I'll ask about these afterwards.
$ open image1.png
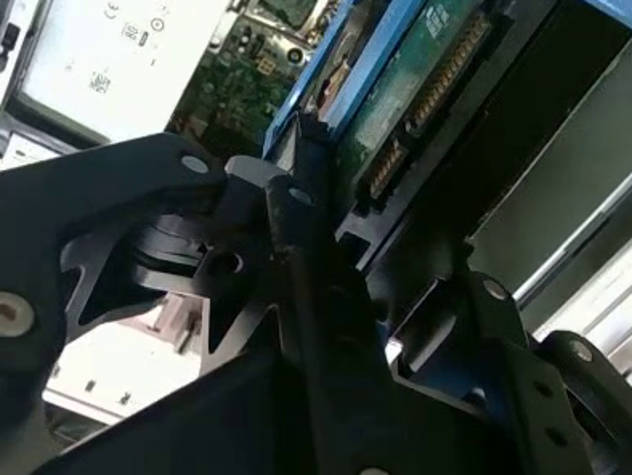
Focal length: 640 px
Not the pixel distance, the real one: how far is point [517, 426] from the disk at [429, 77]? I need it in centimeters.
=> 6.6
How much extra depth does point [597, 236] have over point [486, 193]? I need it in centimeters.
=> 24.1
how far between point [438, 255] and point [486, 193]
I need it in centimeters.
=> 1.6
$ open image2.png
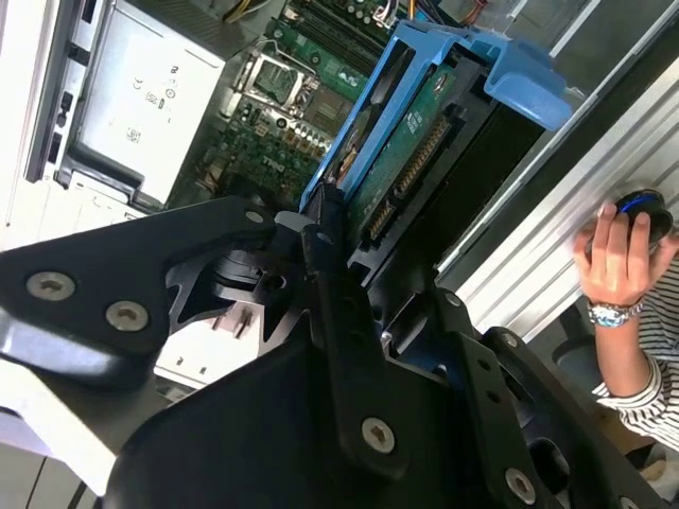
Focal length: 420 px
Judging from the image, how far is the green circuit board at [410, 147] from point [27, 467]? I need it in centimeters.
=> 150.8
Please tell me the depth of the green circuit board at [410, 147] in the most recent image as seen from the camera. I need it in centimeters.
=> 12.2
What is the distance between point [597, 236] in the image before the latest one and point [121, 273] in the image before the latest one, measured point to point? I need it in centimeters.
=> 32.5
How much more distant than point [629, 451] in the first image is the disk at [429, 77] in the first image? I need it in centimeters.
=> 2.0
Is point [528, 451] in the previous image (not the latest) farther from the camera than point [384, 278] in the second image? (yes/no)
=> No.
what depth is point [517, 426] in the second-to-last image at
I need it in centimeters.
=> 8.5
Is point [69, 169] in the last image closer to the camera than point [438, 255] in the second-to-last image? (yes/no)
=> No.
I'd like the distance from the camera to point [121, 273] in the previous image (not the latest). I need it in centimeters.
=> 10.5
